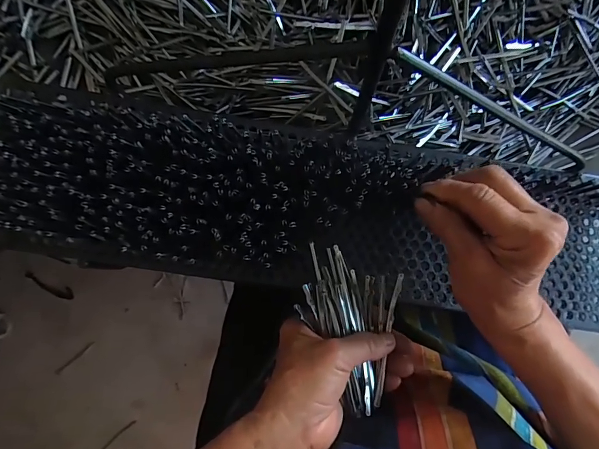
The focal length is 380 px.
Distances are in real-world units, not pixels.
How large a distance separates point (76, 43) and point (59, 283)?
0.71 meters

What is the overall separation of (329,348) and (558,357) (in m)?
0.15

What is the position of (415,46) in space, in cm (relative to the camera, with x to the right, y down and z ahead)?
(11.5, -17.5, 36.8)

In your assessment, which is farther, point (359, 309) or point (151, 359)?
point (151, 359)

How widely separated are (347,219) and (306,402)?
15.5cm

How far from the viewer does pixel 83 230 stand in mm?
301

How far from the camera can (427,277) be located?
334 millimetres

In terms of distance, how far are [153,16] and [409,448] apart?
1.534ft

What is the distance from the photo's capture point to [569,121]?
42.4 centimetres

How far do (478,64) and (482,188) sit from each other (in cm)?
22.2

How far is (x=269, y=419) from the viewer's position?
0.25 m

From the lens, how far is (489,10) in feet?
1.21

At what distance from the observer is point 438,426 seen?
0.899ft

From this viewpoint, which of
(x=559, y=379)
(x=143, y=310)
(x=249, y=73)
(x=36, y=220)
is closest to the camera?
(x=559, y=379)

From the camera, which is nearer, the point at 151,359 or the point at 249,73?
the point at 249,73

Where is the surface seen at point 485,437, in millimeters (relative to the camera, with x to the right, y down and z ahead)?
(132, 151, 263)

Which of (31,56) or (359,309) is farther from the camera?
(31,56)

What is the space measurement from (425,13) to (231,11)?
0.656 ft

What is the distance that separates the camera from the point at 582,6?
1.307 ft

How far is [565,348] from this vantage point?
250 millimetres

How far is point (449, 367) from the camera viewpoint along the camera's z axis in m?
0.37

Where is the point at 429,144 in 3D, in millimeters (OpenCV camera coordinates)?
(142, -86, 404)

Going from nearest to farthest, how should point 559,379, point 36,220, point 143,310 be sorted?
point 559,379 < point 36,220 < point 143,310
